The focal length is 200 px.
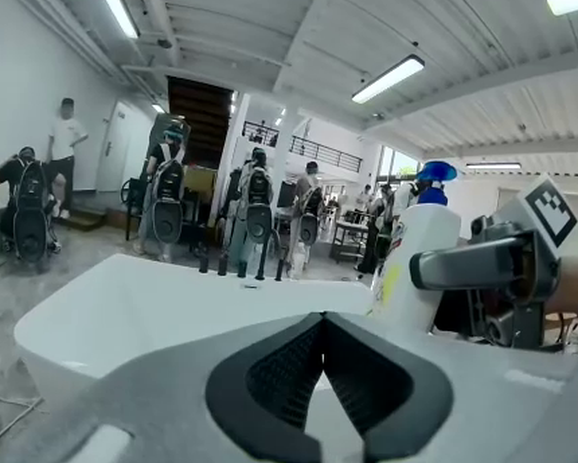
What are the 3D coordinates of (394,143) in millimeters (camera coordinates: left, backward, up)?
(-2240, -3747, 1916)

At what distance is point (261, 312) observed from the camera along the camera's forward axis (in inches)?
32.65

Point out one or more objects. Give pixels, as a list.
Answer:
- bottle (401, 292)

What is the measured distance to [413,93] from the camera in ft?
7.101

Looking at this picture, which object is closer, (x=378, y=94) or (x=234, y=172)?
(x=378, y=94)

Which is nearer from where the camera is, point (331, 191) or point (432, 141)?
point (432, 141)

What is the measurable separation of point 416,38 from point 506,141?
277.6cm

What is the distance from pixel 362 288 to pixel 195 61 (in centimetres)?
401.1

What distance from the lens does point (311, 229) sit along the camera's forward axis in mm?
2847

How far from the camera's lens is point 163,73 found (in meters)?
2.752

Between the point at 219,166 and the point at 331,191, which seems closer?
the point at 219,166

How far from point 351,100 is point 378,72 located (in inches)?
38.07

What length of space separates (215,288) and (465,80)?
3.162 meters

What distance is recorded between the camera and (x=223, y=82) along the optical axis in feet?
9.477

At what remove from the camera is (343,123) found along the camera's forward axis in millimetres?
3444

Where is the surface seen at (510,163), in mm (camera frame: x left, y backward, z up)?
(-3936, -2223, 1186)

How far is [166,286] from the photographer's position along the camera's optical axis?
0.852m

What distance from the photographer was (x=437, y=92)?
1.876 metres
